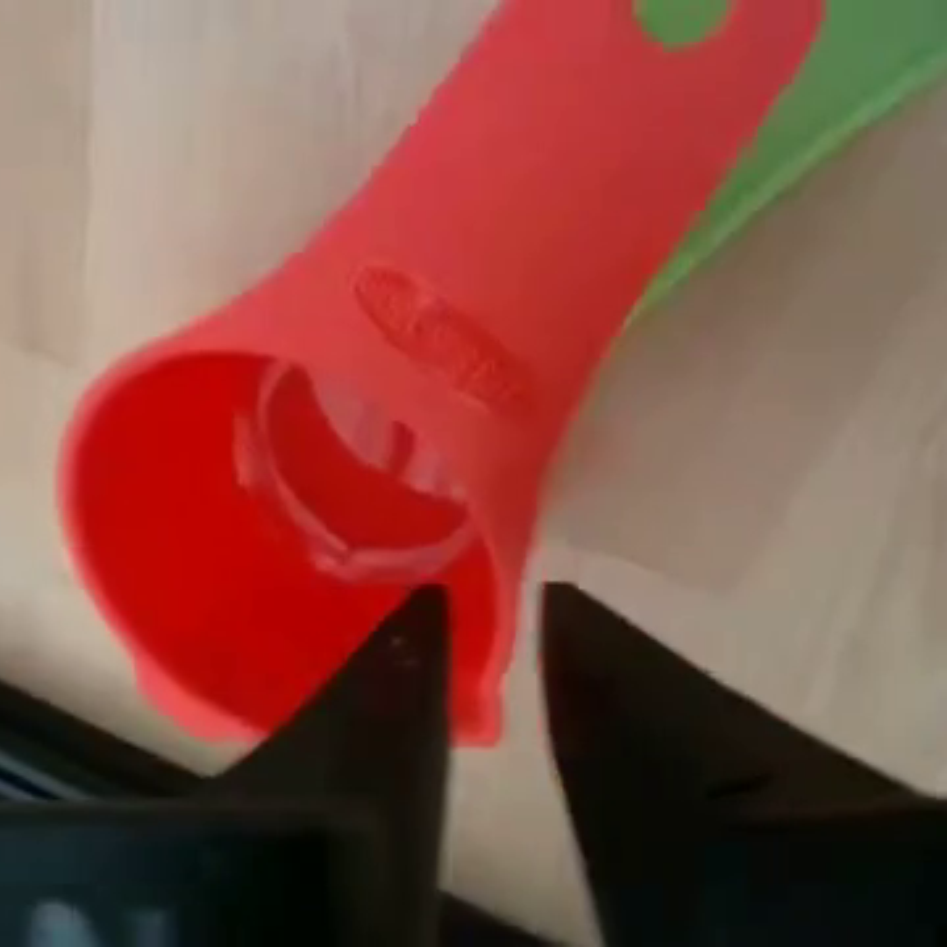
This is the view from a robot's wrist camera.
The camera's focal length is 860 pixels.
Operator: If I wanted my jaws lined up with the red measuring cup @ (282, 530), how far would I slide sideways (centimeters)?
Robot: 3.4 cm to the left.
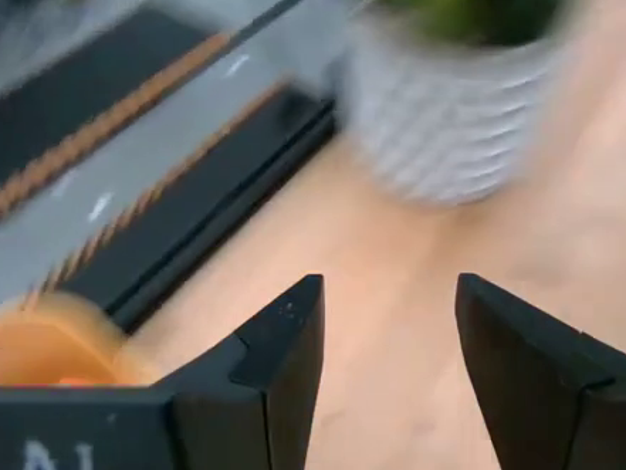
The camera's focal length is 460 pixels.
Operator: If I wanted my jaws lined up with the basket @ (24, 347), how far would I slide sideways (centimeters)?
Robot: 15.4 cm to the left.
